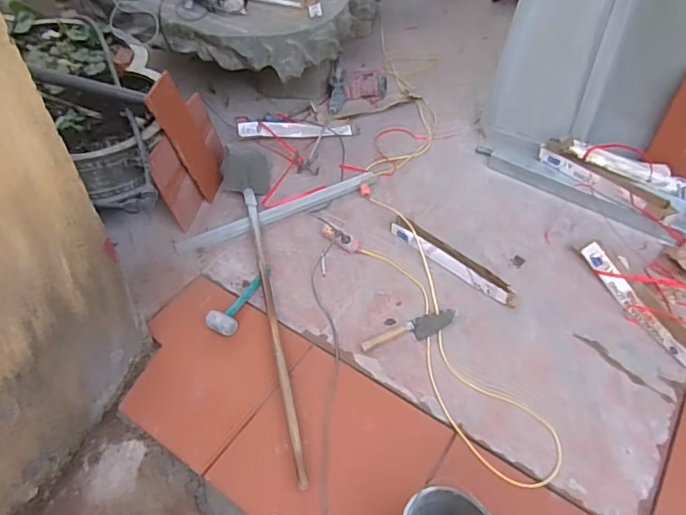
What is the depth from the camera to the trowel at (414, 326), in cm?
165.8
